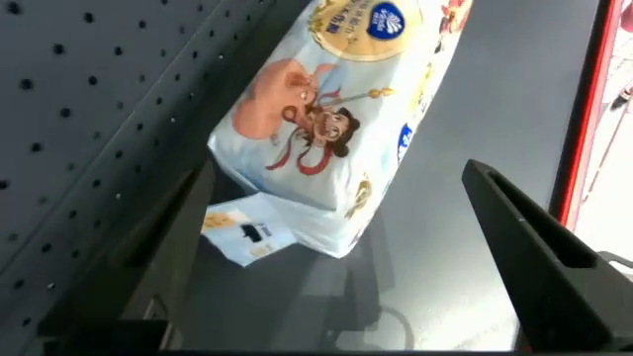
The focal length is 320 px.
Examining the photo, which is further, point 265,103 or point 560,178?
point 560,178

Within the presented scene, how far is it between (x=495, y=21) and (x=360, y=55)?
0.651 ft

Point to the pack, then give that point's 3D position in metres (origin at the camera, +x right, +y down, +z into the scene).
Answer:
(336, 129), at (0.010, -0.026, 0.153)

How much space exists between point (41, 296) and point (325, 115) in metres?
0.23

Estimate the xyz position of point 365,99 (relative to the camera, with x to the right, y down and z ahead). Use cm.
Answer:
(2.5, -4.1, 15.8)

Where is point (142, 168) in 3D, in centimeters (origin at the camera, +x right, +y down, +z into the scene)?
(-13.9, -1.2, 26.3)

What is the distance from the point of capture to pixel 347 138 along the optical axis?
0.15m

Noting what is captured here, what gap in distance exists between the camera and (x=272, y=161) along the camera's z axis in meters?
0.15

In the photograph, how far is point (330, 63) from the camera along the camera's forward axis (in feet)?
0.56

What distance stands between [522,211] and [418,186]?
0.456 feet

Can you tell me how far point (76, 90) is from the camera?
201mm

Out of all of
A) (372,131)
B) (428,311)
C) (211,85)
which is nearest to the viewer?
(372,131)

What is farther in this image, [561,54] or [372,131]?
[561,54]

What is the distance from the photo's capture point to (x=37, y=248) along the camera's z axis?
212 mm

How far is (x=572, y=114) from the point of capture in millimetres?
246

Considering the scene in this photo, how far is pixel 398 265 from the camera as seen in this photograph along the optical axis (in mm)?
221

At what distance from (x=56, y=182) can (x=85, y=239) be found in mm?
52

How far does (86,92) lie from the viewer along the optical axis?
0.679 feet
